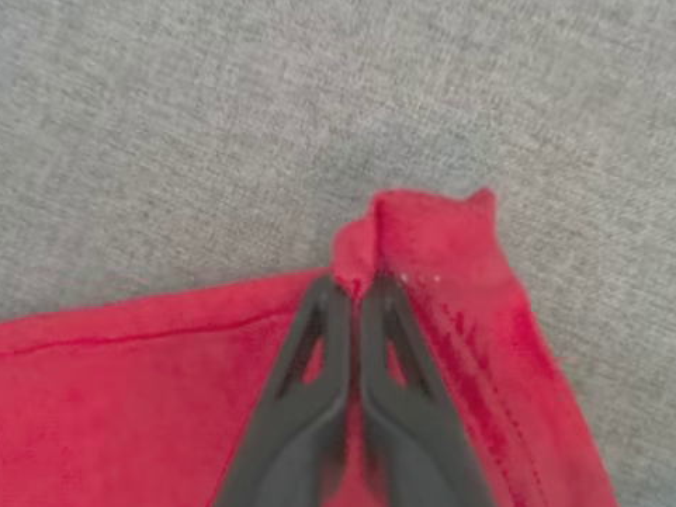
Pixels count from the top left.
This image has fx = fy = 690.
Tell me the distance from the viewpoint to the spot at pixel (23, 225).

15.1 cm

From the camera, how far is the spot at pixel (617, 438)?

13.8 cm

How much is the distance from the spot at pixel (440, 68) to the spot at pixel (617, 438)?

8.2 cm

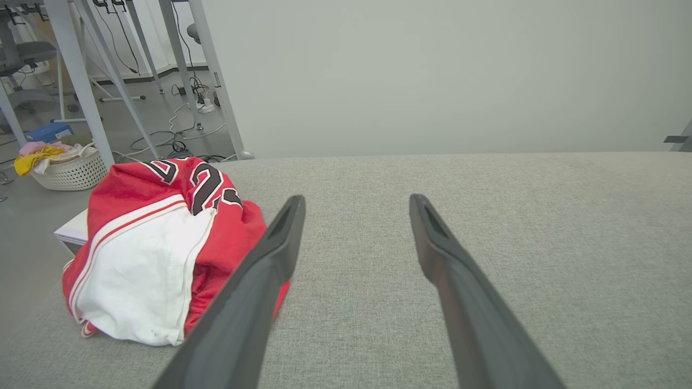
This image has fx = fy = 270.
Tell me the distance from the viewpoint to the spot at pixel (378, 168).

41.8 cm

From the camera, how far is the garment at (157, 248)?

22.3 cm

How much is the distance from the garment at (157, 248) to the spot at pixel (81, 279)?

8.4 cm

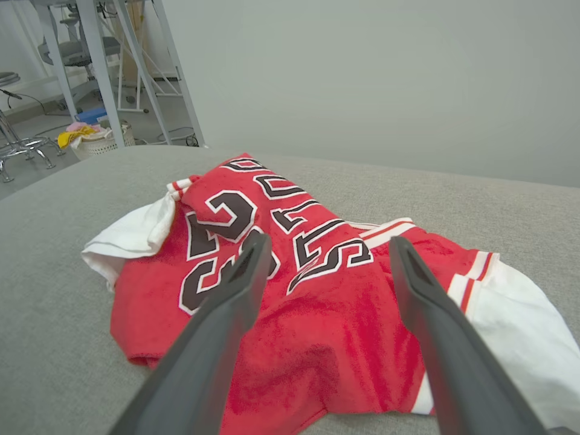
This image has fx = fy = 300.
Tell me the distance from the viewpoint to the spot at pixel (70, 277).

30.3 cm

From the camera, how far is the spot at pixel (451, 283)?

17.8 cm

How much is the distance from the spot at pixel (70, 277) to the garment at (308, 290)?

25.1 cm

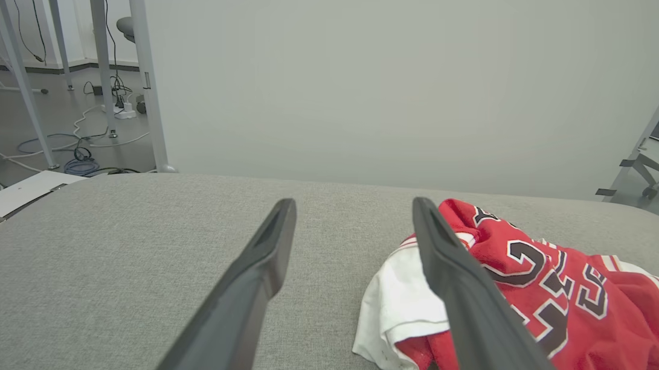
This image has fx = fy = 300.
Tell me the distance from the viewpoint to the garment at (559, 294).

22.0 cm

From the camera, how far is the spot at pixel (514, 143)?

70.1 cm

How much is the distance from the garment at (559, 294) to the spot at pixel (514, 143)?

58.5 cm

